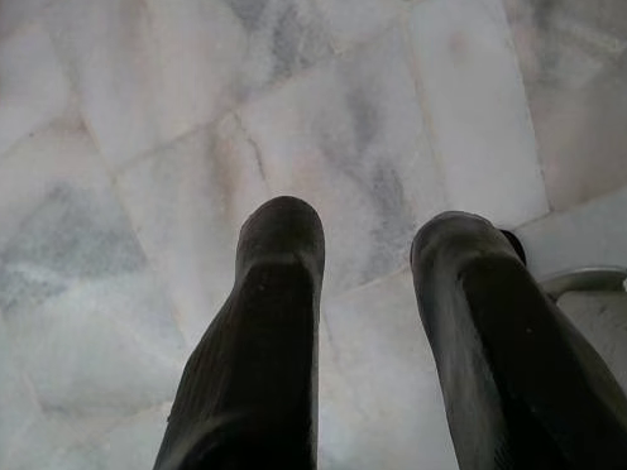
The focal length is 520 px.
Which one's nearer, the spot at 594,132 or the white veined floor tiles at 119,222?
the spot at 594,132
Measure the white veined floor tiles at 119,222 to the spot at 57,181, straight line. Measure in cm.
~11.5cm
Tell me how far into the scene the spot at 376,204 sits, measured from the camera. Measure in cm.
~63.0cm
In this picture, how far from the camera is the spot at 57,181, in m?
~0.735m
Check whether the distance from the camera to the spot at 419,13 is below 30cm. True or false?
false
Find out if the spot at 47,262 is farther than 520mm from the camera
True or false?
true
